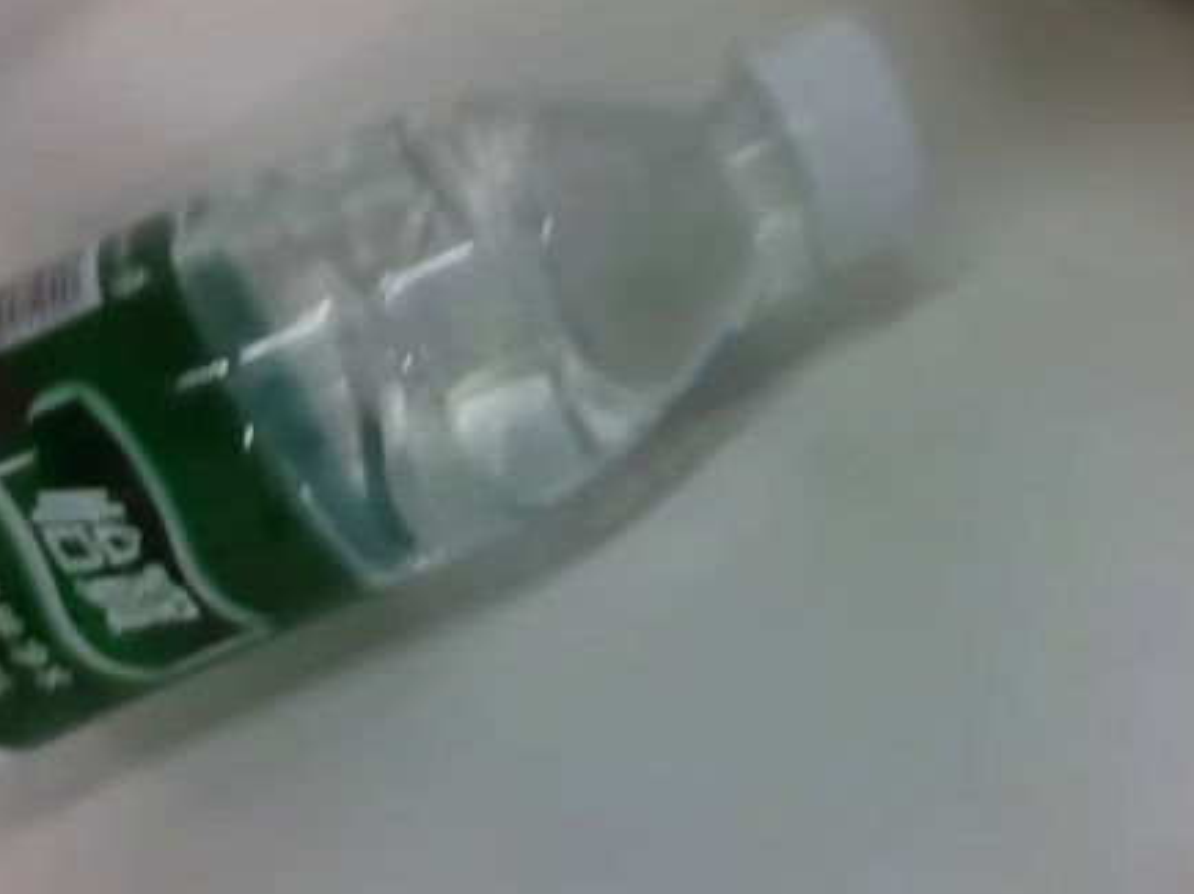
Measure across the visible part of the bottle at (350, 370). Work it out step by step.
Real span ≈ 5.8 cm
Endpoints: (264, 174), (436, 567)
Span in pixels = √((436 - 264)² + (567 - 174)²) = 429 px
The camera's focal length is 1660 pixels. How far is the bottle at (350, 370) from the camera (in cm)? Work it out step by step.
Depth = focal length × real span / span in pixels = 1660 × 5.8 / 429 = 22.4 cm
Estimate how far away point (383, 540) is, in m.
0.226
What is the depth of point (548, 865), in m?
0.239
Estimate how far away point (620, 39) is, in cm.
29.2
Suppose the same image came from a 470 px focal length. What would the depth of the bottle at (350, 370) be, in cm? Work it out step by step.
Depth = focal length × real span / span in pixels = 470 × 5.8 / 429 = 6.4 cm
